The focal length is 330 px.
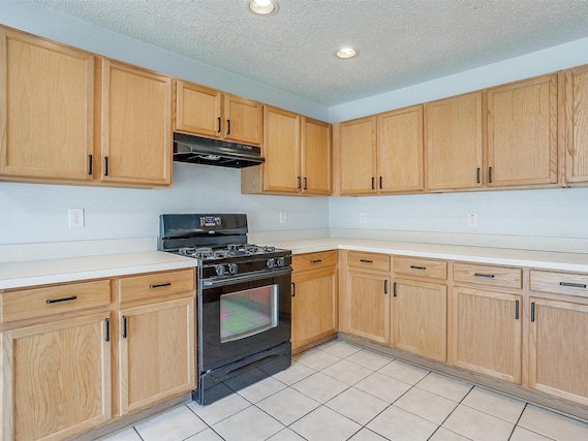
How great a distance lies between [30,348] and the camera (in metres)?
1.61

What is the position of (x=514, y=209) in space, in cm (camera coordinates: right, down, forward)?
(176, -9, 258)

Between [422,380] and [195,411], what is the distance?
159 cm

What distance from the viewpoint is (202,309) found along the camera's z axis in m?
2.15

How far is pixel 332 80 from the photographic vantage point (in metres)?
3.10

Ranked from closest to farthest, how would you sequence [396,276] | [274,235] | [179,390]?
[179,390] → [396,276] → [274,235]

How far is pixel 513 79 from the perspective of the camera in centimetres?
259

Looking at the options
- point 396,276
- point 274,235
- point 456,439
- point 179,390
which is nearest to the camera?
point 456,439

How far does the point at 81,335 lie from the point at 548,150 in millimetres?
3039

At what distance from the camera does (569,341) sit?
190 cm

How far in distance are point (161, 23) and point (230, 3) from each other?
545 mm

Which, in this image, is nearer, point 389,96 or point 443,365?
point 443,365

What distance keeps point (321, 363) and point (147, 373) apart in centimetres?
135

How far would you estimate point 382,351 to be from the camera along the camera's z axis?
286cm

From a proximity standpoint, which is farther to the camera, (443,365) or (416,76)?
(416,76)

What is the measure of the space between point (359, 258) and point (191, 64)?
2161 millimetres

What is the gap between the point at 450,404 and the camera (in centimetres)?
210

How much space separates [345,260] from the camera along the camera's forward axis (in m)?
3.09

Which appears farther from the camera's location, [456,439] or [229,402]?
[229,402]

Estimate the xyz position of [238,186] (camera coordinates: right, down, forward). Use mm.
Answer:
(-509, -314, 3079)

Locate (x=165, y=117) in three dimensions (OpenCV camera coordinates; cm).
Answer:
(-87, -70, 230)

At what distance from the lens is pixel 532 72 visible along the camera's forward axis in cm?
249

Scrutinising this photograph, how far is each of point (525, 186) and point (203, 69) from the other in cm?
266
